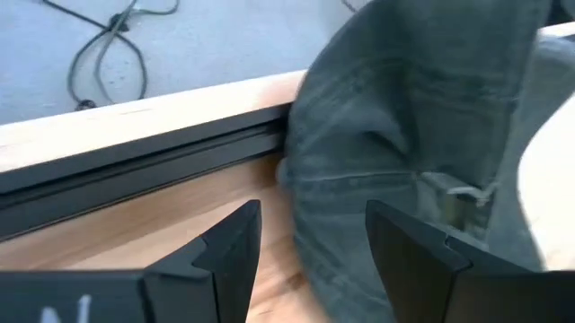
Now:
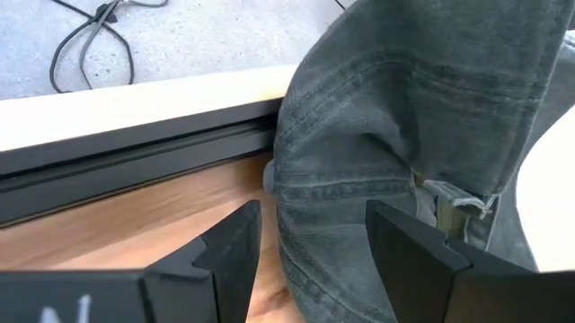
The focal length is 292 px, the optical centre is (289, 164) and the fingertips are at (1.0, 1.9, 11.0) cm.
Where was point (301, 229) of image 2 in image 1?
[313, 219]
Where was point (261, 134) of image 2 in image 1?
[274, 135]
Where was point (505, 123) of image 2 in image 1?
[492, 119]
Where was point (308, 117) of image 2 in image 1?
[315, 118]
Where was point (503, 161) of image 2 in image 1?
[494, 153]
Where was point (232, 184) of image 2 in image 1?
[248, 181]
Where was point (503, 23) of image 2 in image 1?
[485, 32]
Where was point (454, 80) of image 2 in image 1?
[445, 82]
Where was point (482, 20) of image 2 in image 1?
[465, 28]
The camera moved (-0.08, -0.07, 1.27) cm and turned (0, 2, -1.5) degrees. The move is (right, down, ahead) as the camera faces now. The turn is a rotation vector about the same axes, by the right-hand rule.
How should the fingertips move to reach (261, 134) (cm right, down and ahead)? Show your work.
In image 1: (274, 135)
Lens distortion: small
Without the rotation = (274, 135) rotated by (0, -2, 1.5) degrees = (265, 134)
Disparity in x = 265 - 261 = 4 px, too small to triangulate
Depth by eye ≈ 12.3 cm
Right of the camera = (x - centre x) * depth / focal length = (261 - 289) * 12.3 / 292 = -1.2 cm
Down from the camera = (y - centre y) * depth / focal length = (134 - 164) * 12.3 / 292 = -1.3 cm
Offset = (right, down, depth) - fingertips = (-1.2, -1.3, 12.3) - (1.0, 1.9, 11.0) = (-2.2, -3.2, 1.3) cm
Is that point where the fingertips would close? no
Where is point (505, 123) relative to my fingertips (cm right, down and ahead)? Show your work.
In image 1: (492, 119)
Lens distortion: small
Without the rotation = (492, 119) rotated by (0, -2, 1.5) degrees = (478, 125)
Disparity in x = 478 - 505 = -27 px
Pixels from centre = 478 - 289 = 189 px
Depth = (focal length * move right - pixels from centre * move ahead) / disparity = (292 * (-0.08) - 189 * 1.27) / (-27) = (-23.36 - 240.03) / (-27) = -263.39 / (-27) = 9.8 cm
Right of the camera = (x - centre x) * depth / focal length = (505 - 289) * 9.8 / 292 = 7.2 cm
Down from the camera = (y - centre y) * depth / focal length = (123 - 164) * 9.8 / 292 = -1.4 cm
Offset = (right, down, depth) - fingertips = (7.2, -1.4, 9.8) - (1.0, 1.9, 11.0) = (6.2, -3.3, -1.2) cm
Is that point where the fingertips would close? no
